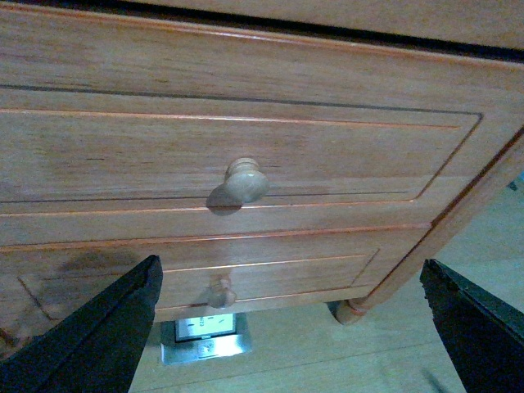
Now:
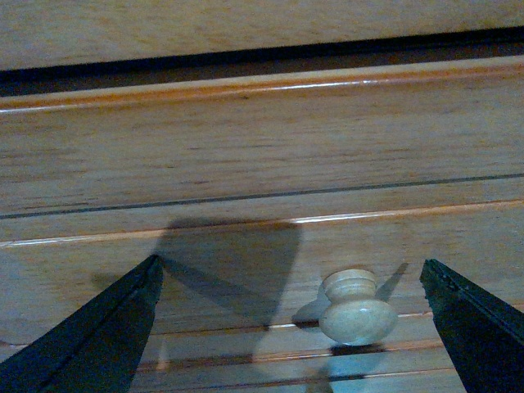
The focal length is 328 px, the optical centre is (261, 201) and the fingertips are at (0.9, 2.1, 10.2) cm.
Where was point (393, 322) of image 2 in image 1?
[266, 185]
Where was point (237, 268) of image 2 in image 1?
[174, 150]
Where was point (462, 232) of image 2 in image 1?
[306, 138]
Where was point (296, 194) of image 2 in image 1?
[215, 98]
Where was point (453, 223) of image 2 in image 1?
[302, 131]
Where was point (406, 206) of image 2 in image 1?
[275, 116]
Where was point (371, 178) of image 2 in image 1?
[256, 93]
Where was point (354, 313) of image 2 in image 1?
[245, 176]
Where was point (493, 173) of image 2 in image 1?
[318, 101]
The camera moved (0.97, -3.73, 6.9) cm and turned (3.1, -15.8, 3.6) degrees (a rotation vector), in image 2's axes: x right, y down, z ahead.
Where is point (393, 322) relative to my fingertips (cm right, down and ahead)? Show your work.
Same point in image 1: (266, 185)
Lens distortion: small
Corrected for the turn = (266, 185) rotated by (-3.1, 15.8, -3.6) degrees = (359, 199)
Parallax in y = 199 - 322 = -123 px
Pixels from centre = 199 - 201 = -2 px
Depth = (focal length * move down - pixels from centre * move ahead) / parallax = (328 * (-3.73) - (-2) * 6.9) / (-123) = (-1223.44 - (-13.8)) / (-123) = -1209.64 / (-123) = 9.8 cm
Right of the camera = (x - centre x) * depth / focal length = (393 - 261) * 9.8 / 328 = 3.9 cm
Down from the camera = (y - centre y) * depth / focal length = (322 - 201) * 9.8 / 328 = 3.6 cm
Offset = (right, down, depth) - fingertips = (3.9, 3.6, 9.8) - (0.9, 2.1, 10.2) = (3.0, 1.5, -0.4) cm
Is that point where the fingertips would close? maybe
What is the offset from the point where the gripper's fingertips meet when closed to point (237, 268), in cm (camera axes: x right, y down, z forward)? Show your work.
Same point in image 1: (174, 150)
Lens distortion: small
Corrected for the turn = (174, 150) rotated by (-3.1, 15.8, -3.6) degrees = (264, 172)
Parallax in y = 172 - 268 = -96 px
Pixels from centre = 172 - 201 = -29 px
Depth = (focal length * move down - pixels from centre * move ahead) / parallax = (328 * (-3.73) - (-29) * 6.9) / (-96) = (-1223.44 - (-200.1)) / (-96) = -1023.34 / (-96) = 10.7 cm
Right of the camera = (x - centre x) * depth / focal length = (237 - 261) * 10.7 / 328 = -0.8 cm
Down from the camera = (y - centre y) * depth / focal length = (268 - 201) * 10.7 / 328 = 2.2 cm
Offset = (right, down, depth) - fingertips = (-0.8, 2.2, 10.7) - (0.9, 2.1, 10.2) = (-1.7, 0.1, 0.5) cm
Is that point where the fingertips would close? yes
